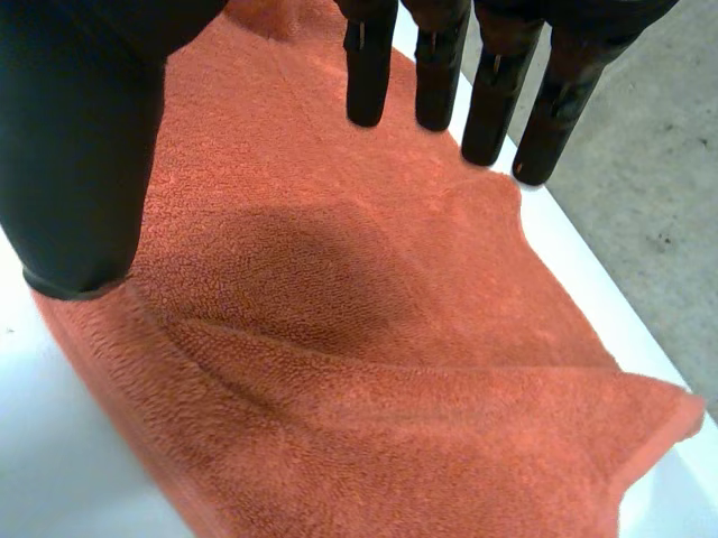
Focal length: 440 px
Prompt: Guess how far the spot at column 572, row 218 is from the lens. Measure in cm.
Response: 60.3

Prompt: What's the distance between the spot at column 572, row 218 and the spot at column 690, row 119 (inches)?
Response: 6.6

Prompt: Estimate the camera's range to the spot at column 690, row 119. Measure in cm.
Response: 50.6

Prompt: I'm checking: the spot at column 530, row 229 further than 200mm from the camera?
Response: yep

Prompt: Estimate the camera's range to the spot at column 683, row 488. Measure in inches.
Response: 14.2

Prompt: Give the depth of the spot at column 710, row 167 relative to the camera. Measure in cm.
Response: 49.9

